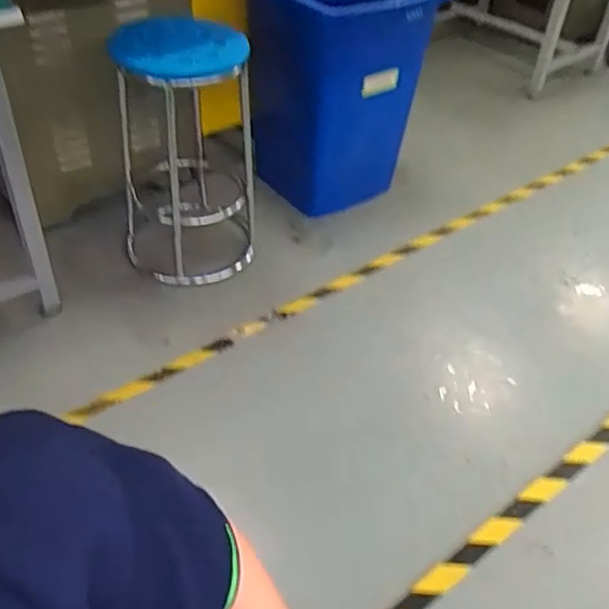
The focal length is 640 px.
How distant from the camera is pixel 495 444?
1471mm

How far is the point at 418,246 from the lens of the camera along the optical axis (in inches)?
79.52

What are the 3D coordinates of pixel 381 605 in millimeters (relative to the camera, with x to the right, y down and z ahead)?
(142, 552, 1165)

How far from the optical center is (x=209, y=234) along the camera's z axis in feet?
6.07

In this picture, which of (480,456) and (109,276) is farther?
(109,276)

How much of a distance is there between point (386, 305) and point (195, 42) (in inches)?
33.86

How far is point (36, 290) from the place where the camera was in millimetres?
1577

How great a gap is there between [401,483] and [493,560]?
23.0 cm

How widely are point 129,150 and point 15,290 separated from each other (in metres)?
0.56

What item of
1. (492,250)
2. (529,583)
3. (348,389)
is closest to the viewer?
(529,583)

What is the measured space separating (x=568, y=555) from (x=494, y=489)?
0.18 m

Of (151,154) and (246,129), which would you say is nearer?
(151,154)

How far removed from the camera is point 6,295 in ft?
5.23

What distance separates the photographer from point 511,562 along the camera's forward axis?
4.093ft

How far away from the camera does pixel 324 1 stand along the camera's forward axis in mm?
1676

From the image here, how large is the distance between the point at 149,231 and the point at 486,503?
1141mm

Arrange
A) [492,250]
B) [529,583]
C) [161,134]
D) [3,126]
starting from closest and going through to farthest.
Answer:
[529,583]
[3,126]
[161,134]
[492,250]

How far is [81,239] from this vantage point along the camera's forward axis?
6.177ft

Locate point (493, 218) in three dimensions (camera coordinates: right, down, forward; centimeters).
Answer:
(63.8, -28.8, 215.8)

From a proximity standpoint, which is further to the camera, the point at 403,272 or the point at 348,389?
the point at 403,272

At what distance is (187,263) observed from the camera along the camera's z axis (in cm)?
183.9

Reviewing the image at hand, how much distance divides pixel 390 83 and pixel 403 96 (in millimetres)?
61

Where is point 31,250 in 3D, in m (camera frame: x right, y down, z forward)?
(-0.644, -0.126, 1.498)
